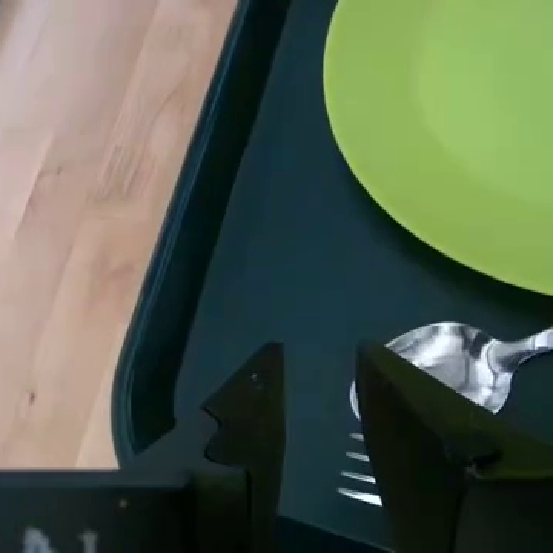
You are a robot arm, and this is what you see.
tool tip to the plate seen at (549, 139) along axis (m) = 0.131
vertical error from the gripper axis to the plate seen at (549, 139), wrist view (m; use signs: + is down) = -0.040
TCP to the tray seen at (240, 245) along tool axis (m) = 0.153
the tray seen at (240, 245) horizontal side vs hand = left
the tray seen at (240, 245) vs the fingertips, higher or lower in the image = higher
